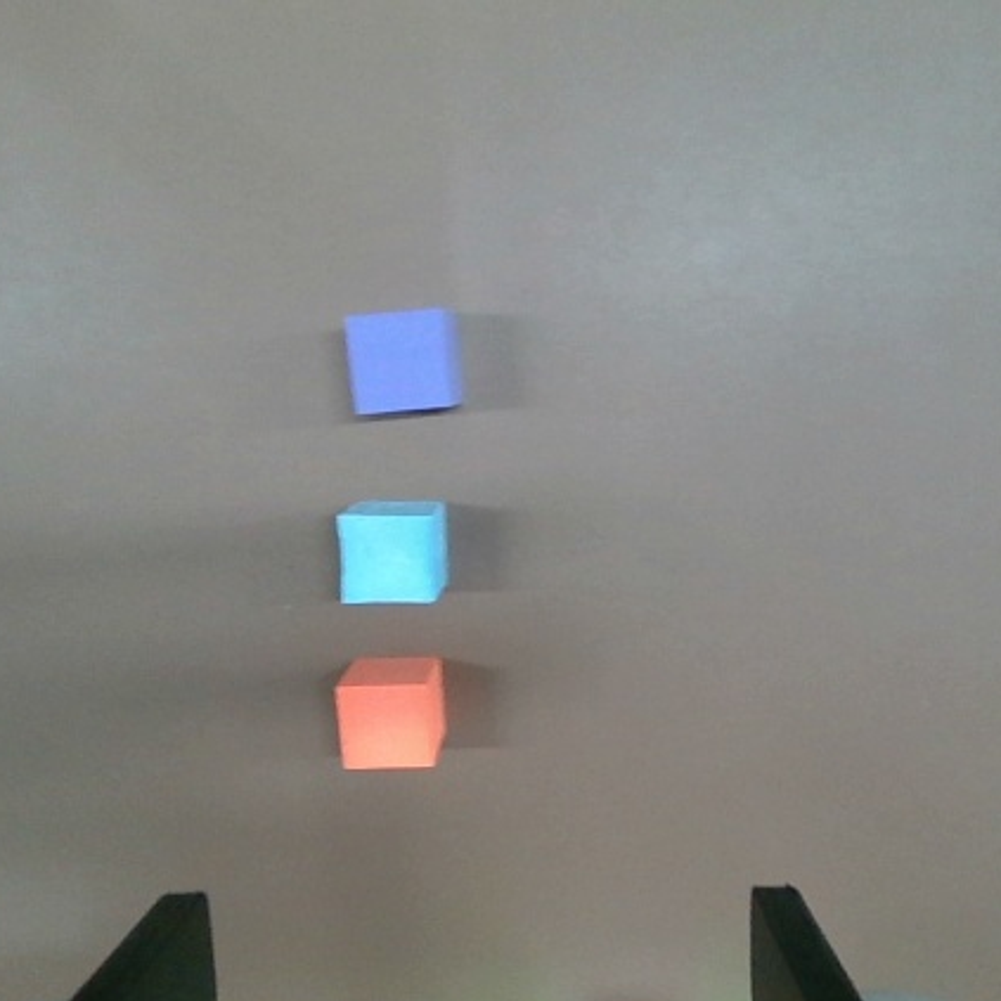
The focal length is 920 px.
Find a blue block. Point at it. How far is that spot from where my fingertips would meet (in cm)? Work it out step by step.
Where the fingertips would meet: at (482, 905), depth ≈ 16.4 cm
Blue block: at (403, 353), depth ≈ 57.0 cm
Ahead = object depth - fingertip depth = 57.0 - 16.4 = 40.6 cm
Right of the fingertips ≈ -7.6 cm
Down from the fingertips ≈ -19.5 cm
Total distance = sqrt(ahead^2 + right^2 + down^2) = sqrt(40.6^2 + (-7.6)^2 + (-19.5)^2) = 45.7 cm
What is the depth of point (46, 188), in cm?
60.8
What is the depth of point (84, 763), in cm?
71.3
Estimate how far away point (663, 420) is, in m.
0.62
